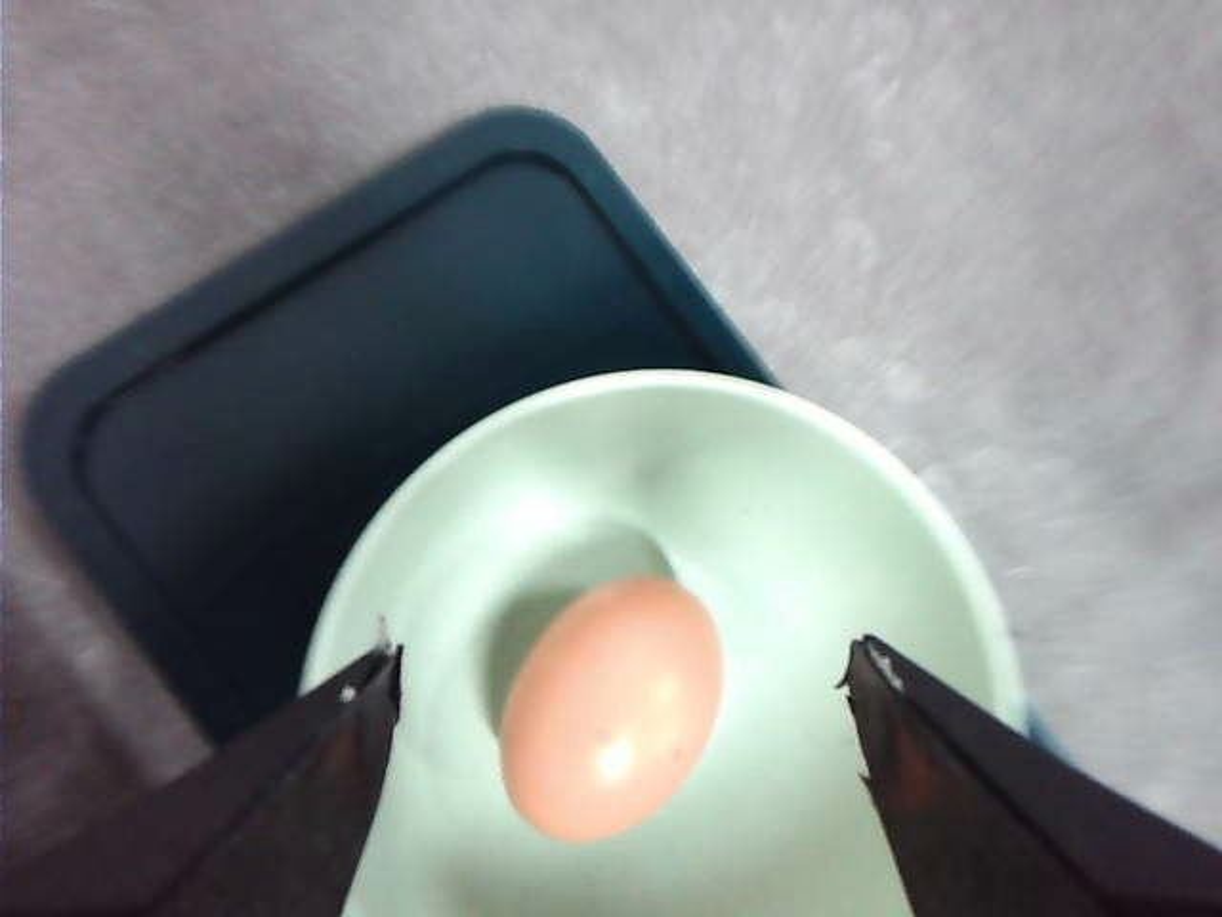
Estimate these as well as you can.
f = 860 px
Using a camera-centered coordinate system with x right, y down, z forward, where is the egg, in mm?
Answer:
(-5, 54, 190)
